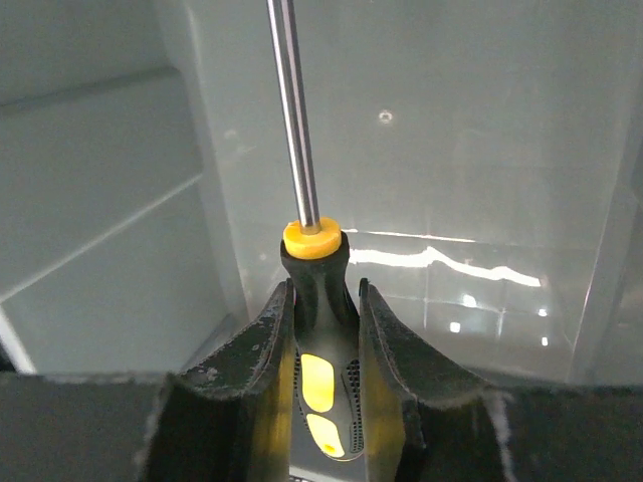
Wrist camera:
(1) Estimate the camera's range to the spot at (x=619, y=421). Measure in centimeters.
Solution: I'd say 3.2 cm.
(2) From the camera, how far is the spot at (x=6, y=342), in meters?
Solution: 0.195 m or so.
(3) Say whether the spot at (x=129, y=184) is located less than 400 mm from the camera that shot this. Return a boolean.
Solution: True
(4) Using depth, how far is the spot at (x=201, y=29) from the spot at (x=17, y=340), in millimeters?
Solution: Just about 197 mm.
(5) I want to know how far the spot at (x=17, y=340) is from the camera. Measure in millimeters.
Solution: Estimated at 194 mm.
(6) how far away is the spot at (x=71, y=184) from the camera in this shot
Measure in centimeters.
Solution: 21.0 cm from the camera.
